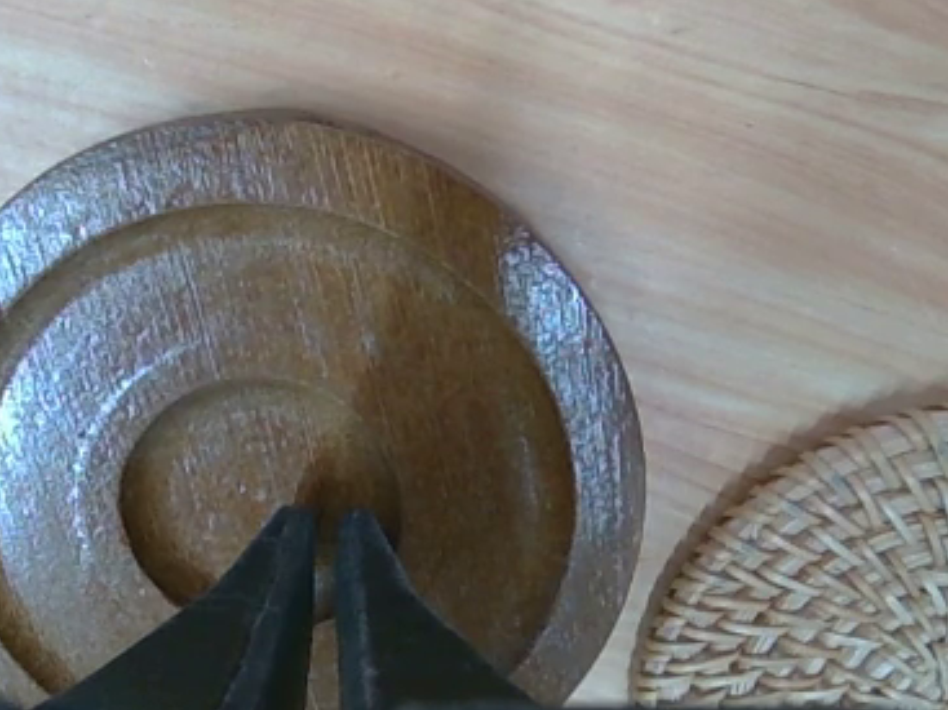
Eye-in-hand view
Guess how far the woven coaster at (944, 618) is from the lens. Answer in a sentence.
The woven coaster at (944, 618) has a depth from the camera of 15.8 cm.

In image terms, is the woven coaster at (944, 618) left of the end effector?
nope

